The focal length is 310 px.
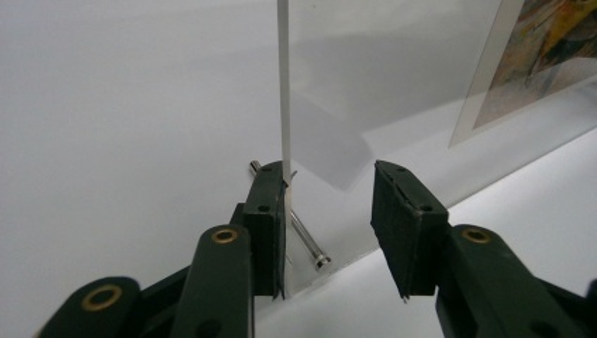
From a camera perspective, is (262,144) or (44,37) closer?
(262,144)

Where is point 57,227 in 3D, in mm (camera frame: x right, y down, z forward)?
(-107, 26, 133)

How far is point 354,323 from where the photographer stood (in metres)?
0.12

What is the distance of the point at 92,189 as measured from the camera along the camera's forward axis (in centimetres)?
14.7

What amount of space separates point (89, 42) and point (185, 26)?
70 mm

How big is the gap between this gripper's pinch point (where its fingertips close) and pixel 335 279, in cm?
4.3

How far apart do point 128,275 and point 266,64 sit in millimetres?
168

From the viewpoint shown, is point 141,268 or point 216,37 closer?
point 141,268

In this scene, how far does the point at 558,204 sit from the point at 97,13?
1.155ft

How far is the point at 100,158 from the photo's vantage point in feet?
0.52

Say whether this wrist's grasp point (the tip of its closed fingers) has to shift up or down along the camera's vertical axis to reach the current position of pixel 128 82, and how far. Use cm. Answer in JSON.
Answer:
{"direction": "up", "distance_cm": 6.4}

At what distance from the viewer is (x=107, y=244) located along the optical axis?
13.2 cm

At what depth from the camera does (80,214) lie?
13.8cm

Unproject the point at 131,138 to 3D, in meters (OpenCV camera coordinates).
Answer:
(-0.093, -0.017, 0.169)

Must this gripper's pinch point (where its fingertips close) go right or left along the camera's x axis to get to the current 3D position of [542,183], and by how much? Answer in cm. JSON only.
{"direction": "right", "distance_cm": 14.3}

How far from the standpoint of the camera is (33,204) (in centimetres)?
13.8

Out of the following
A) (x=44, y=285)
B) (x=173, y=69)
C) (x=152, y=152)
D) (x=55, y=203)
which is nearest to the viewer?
(x=44, y=285)

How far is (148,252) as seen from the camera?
0.433ft

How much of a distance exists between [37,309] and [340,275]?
0.384 feet

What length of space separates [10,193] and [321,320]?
15.2cm

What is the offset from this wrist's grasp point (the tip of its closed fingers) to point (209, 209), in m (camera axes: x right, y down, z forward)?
(-0.053, 0.012, 0.035)

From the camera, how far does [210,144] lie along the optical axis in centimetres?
17.5

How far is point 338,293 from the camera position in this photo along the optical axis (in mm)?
132

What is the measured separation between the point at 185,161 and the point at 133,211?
1.44 inches

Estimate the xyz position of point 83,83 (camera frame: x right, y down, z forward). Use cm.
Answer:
(-13.5, -5.4, 19.1)

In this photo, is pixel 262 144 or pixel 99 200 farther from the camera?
pixel 262 144

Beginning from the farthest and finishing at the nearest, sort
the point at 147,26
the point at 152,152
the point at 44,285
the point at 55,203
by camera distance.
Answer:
the point at 147,26
the point at 152,152
the point at 55,203
the point at 44,285
